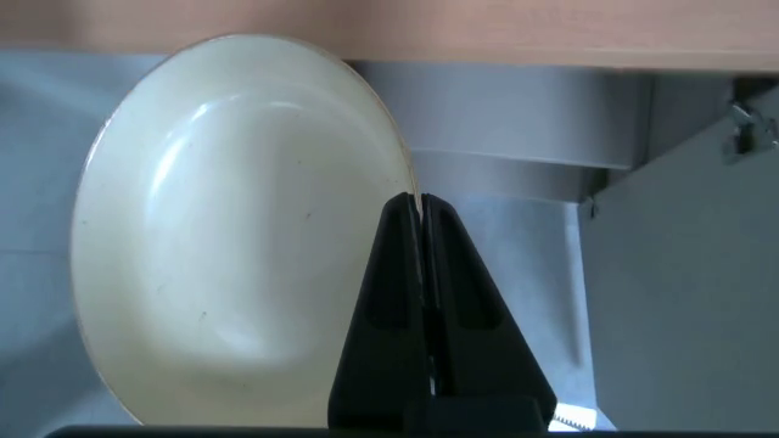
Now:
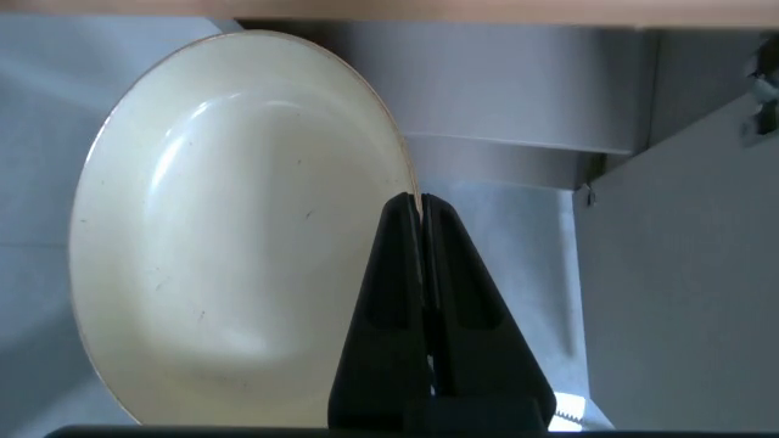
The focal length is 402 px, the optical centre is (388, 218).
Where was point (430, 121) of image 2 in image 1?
[439, 139]
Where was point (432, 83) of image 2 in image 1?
[441, 103]
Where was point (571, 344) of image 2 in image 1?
[578, 353]
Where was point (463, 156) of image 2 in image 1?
[470, 170]
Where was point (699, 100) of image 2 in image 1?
[689, 121]
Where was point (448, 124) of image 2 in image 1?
[456, 142]
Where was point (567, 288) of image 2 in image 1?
[574, 299]
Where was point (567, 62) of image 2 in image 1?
[568, 83]
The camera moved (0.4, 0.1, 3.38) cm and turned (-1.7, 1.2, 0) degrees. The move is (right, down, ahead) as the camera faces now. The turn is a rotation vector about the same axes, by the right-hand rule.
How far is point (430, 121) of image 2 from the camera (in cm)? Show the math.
In image 1: (439, 139)
Lens distortion: small
Corrected for the turn = (439, 139) rotated by (1.7, -1.2, 0) degrees = (431, 127)
Disparity in y = 127 - 121 = 6 px, too small to triangulate
Depth by eye ≈ 59.2 cm
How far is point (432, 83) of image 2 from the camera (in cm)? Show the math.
In image 1: (441, 103)
Lens distortion: small
Corrected for the turn = (441, 103) rotated by (1.7, -1.2, 0) degrees = (433, 90)
Disparity in y = 90 - 83 = 7 px, too small to triangulate
Depth by eye ≈ 59.8 cm
